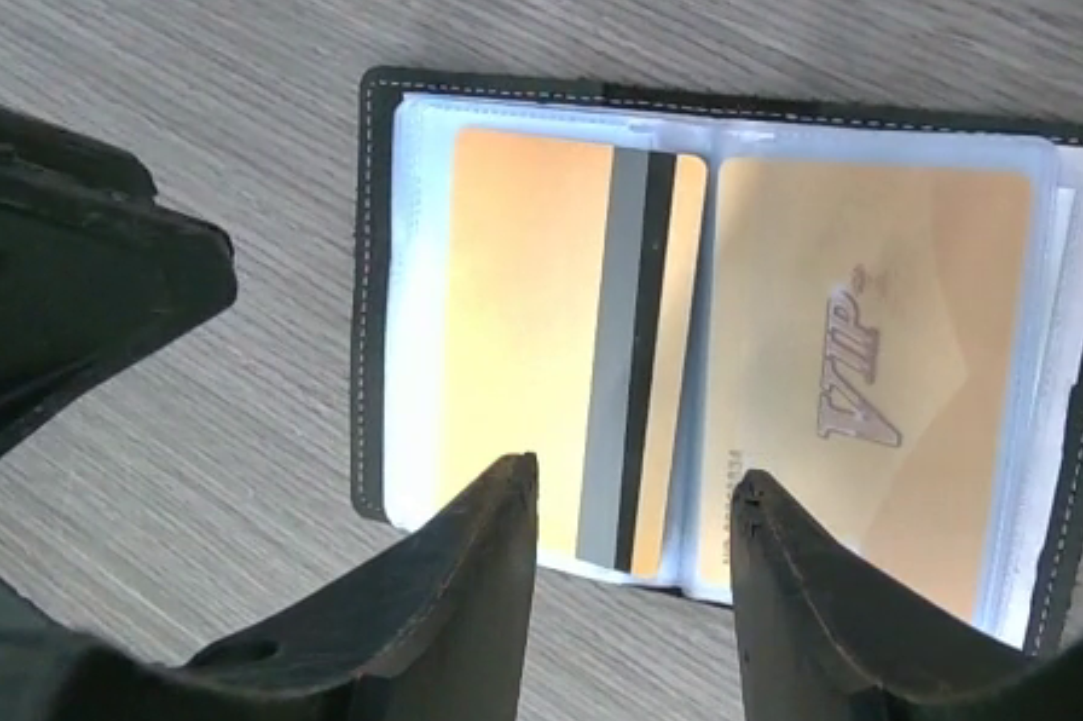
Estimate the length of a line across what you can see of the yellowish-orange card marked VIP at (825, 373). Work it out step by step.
Real size ≈ 5.4 cm
Endpoints: (710, 358), (1005, 397)
Apparent size = √((1005 − 710)² + (397 − 358)²) = 298 px
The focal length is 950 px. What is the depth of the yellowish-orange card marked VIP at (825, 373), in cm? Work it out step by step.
Distance from the camera = focal length × real size / apparent size = 950 × 5.4 / 298 = 17.2 cm
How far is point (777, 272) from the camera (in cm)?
17.4
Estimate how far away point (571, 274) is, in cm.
18.8
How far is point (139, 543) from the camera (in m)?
0.264
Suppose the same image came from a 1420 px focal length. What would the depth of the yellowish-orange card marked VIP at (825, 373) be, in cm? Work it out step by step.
Distance from the camera = focal length × real size / apparent size = 1420 × 5.4 / 298 = 25.7 cm
